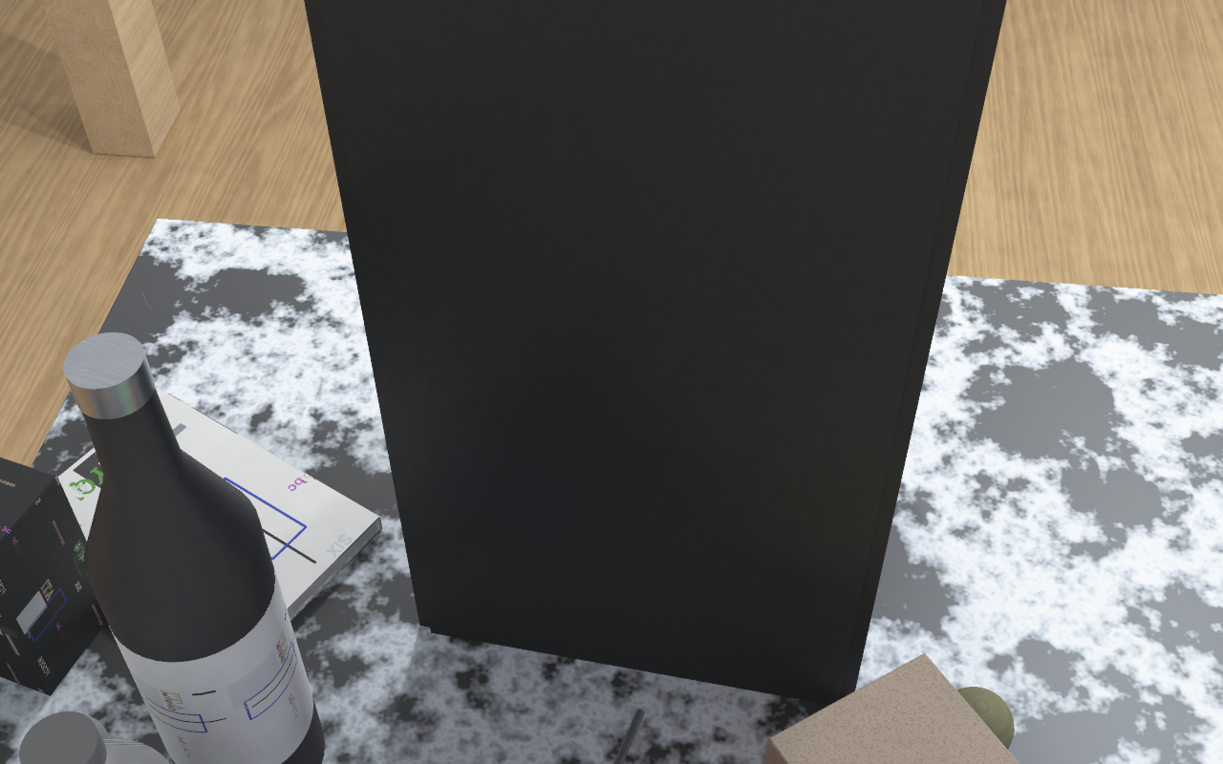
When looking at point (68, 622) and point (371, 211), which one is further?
point (68, 622)

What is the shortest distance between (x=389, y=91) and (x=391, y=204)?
57 millimetres

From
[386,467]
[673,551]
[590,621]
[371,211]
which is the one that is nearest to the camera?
[371,211]

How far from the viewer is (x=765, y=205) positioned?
545 mm

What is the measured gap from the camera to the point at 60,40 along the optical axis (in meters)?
2.218

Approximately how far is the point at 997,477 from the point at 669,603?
26.1 cm

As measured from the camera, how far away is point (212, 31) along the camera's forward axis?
262.5cm

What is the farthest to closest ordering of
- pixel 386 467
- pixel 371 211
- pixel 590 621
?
pixel 386 467 > pixel 590 621 > pixel 371 211

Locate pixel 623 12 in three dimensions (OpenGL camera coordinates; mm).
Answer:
(4, 127, -497)

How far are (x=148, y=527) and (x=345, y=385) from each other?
14.43 inches

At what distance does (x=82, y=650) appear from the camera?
2.655ft

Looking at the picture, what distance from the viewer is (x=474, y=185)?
1.865ft

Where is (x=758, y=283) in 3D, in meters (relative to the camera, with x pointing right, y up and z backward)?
(0.058, 0.039, -0.574)

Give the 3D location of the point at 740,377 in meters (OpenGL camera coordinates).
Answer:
(0.055, 0.002, -0.615)

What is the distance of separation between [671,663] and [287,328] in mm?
376

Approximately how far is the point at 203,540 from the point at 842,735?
0.310m

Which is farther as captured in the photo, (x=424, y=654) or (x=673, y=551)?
(x=424, y=654)

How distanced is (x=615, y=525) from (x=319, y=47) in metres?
0.282

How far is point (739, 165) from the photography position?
53.4 cm

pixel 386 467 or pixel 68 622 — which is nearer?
pixel 68 622

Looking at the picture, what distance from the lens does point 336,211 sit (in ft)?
7.468

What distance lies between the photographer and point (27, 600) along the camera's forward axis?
748mm

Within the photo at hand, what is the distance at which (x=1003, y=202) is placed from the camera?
227.9 cm
